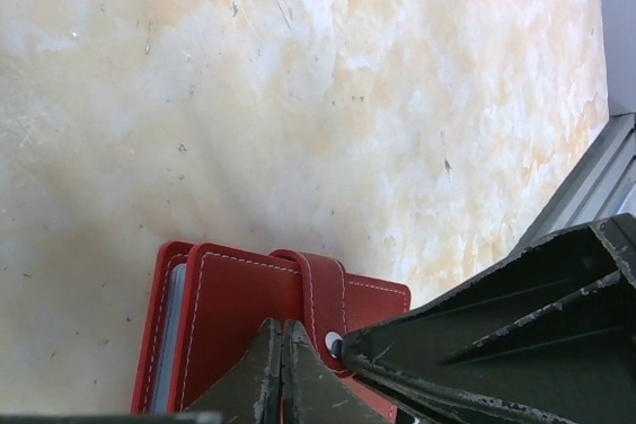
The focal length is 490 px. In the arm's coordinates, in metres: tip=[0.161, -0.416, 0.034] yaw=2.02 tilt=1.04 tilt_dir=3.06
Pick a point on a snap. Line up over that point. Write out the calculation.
Snap: pixel (334, 342)
Going straight down, the gripper lands at: (235, 322)
Error right in the image: about 0.020 m
Error up in the image: about -0.005 m
Image right, in the arm's axes = (cos(yaw), sin(yaw)) = (cos(2.02), sin(2.02)) = (-0.434, 0.901)
Image up, in the arm's axes = (-sin(yaw), cos(yaw)) = (-0.901, -0.434)
Move = error right * image right + error up * image up = 0.020 * (-0.434, 0.901) + (-0.005) * (-0.901, -0.434) = (-0.004, 0.020) m
Target = tip + move = (0.161, -0.416) + (-0.004, 0.020) = (0.157, -0.396) m
Distance to move = sqrt((-0.004)^2 + 0.020^2) = 0.02040 m
Already lined up (within 0.02 m)? 0.02040 >= 0.02, so no
